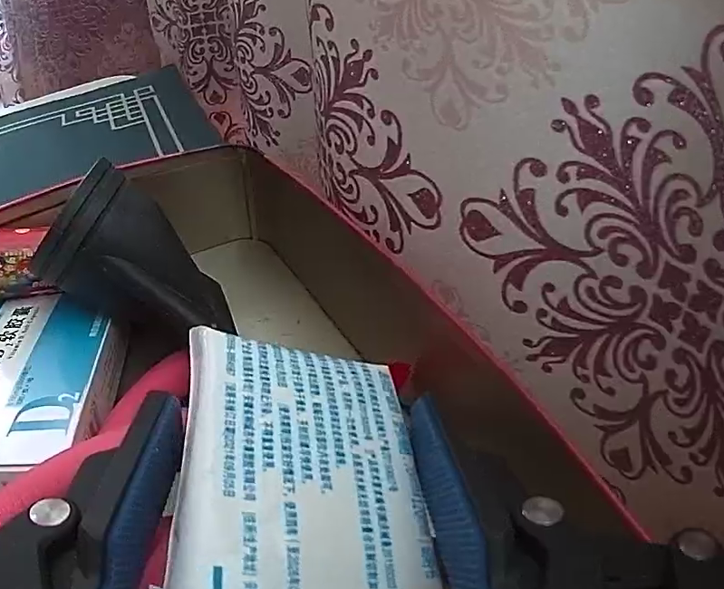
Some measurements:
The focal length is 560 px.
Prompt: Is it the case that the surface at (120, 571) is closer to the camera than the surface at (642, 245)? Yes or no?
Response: Yes

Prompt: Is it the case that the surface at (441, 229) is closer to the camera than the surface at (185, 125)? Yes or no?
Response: Yes

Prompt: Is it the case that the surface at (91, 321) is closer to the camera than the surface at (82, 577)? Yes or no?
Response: No

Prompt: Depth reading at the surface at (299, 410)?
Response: 0.112 m

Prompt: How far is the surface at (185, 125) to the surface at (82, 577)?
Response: 0.376 m

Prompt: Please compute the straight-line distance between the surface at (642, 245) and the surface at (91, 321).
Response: 0.186 m

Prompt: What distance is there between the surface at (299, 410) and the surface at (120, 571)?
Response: 0.052 m

